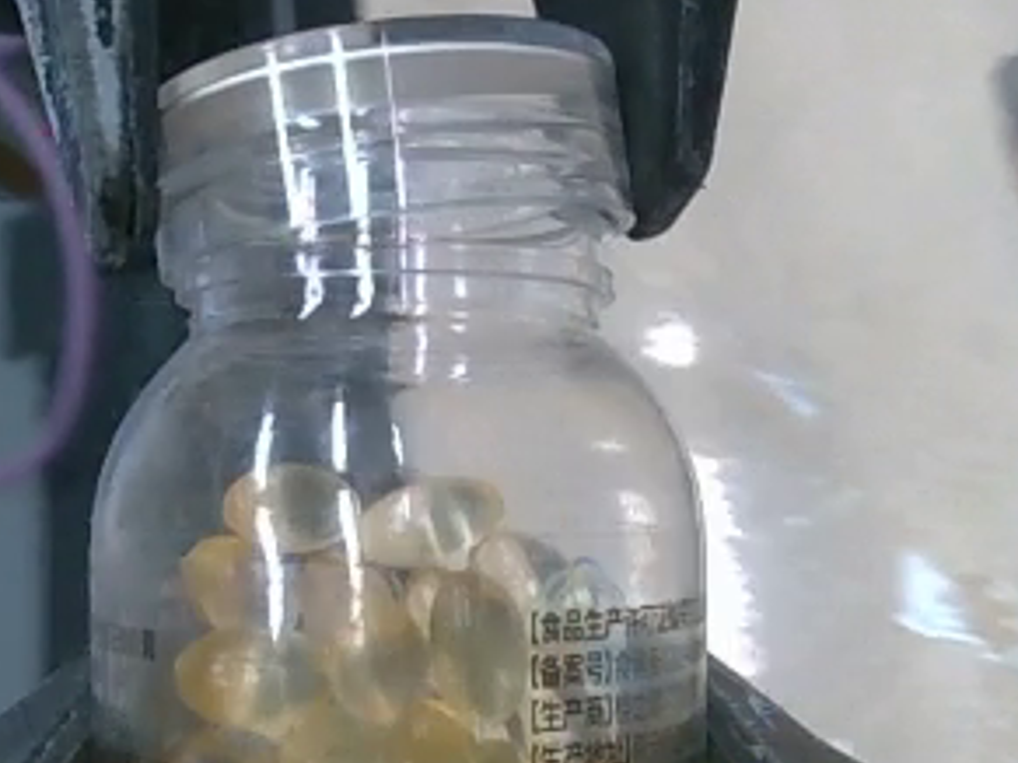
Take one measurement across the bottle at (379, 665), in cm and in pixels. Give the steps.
True size ≈ 4.7 cm
Edge pixels: (92, 665), (704, 665)
Size in the image = 704 - 92 = 612 px
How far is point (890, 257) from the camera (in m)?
0.384
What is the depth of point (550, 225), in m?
0.101
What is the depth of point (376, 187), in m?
0.097
